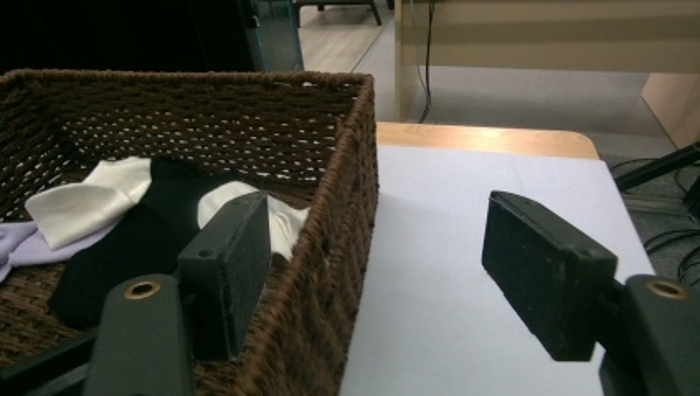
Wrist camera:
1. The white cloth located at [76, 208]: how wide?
43 mm.
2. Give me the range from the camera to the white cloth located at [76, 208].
315 mm.
